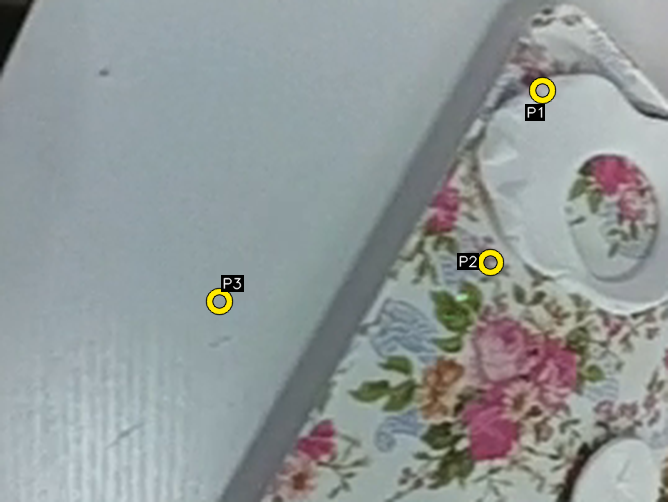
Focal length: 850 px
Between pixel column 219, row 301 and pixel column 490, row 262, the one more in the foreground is pixel column 219, row 301.
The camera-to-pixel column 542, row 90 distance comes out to 323 mm.
